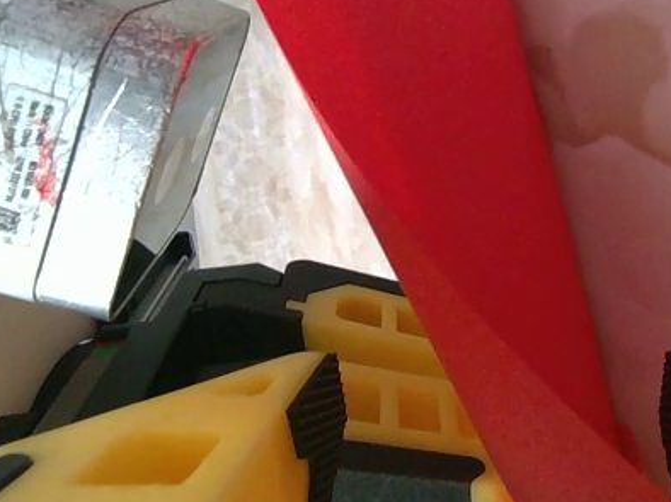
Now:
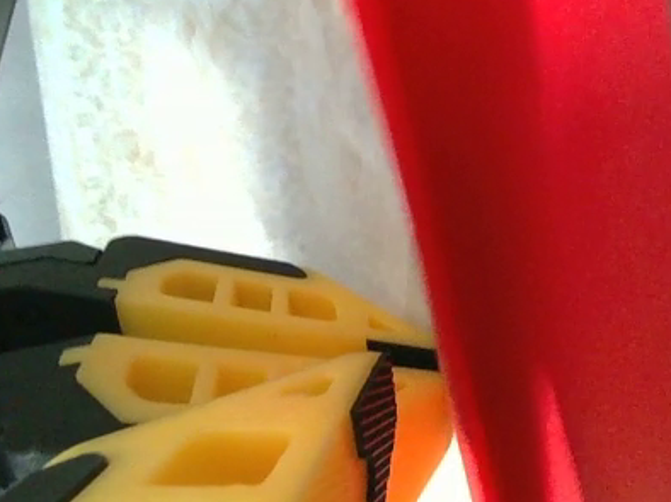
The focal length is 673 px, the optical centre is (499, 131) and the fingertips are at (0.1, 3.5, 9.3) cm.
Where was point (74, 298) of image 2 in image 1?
[269, 318]
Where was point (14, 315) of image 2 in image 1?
[221, 332]
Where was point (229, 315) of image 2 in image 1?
[395, 341]
